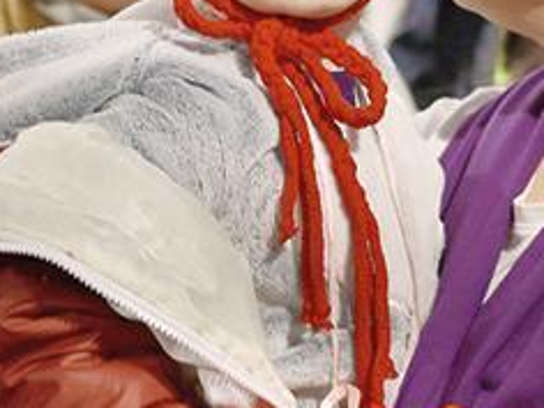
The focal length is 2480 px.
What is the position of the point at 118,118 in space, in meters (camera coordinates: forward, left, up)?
(2.06, 0.13, 0.07)

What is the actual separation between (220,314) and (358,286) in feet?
0.74

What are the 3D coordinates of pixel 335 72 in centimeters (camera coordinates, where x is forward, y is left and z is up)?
(220, -6, 12)

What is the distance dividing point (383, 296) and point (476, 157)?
1.09 feet

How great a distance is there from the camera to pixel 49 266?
6.41 ft

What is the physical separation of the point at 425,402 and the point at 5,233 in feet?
1.51

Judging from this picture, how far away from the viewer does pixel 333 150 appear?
2.16 meters

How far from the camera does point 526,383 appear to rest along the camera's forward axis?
2.15m

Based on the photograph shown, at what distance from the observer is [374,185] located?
88.7 inches

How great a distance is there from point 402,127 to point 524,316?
0.25 m

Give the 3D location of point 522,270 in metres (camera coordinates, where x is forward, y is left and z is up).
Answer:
(2.22, -0.22, -0.06)

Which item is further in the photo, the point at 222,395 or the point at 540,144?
the point at 540,144

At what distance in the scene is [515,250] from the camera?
7.63 ft

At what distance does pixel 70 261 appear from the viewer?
6.30 ft

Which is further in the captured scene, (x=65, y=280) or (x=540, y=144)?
(x=540, y=144)

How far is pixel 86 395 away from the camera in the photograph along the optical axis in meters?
1.89

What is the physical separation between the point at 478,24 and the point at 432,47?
8.4 inches

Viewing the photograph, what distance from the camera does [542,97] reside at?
2.51 m

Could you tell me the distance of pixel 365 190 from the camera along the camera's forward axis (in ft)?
7.32

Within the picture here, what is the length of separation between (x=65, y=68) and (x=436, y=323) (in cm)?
42
